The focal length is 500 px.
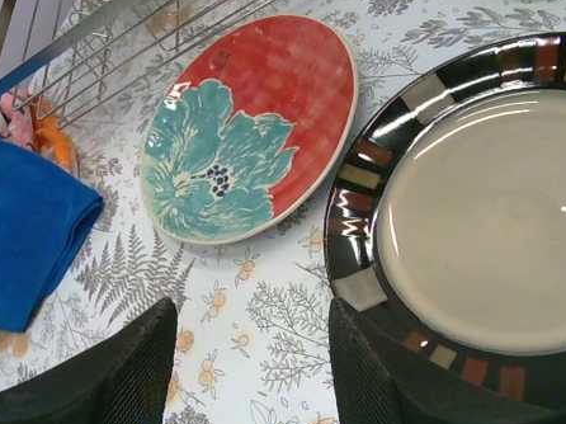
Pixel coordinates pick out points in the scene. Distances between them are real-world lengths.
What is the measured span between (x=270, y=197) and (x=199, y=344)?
0.127 metres

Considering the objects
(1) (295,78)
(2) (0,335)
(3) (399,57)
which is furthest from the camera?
(2) (0,335)

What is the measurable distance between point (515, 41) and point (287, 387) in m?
0.263

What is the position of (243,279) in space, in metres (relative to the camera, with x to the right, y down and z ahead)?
(-0.031, 0.053, 0.386)

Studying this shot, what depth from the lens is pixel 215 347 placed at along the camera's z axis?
374 millimetres

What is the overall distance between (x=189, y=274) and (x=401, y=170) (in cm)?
19.3

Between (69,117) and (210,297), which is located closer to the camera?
(210,297)

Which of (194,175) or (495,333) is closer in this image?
(495,333)

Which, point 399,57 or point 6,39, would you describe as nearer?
point 399,57

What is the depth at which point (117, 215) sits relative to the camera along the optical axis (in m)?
0.500

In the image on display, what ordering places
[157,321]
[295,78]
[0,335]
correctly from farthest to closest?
[0,335] → [295,78] → [157,321]

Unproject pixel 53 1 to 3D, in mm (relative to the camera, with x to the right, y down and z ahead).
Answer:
(-310, -284, 672)

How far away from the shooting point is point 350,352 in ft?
0.361

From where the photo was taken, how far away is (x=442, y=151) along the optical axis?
1.088ft

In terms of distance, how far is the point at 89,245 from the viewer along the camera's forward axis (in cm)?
50.5

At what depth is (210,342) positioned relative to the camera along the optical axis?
37.8 centimetres

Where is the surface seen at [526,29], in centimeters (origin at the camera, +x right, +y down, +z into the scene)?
(16.2, -12.1, 34.9)

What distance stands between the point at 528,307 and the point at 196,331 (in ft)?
0.779

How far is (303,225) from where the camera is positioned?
14.86 inches

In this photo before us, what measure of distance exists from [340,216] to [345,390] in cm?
22.5

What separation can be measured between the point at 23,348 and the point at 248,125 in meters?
0.329

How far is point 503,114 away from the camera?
0.321 meters

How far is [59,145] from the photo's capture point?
1.860 ft
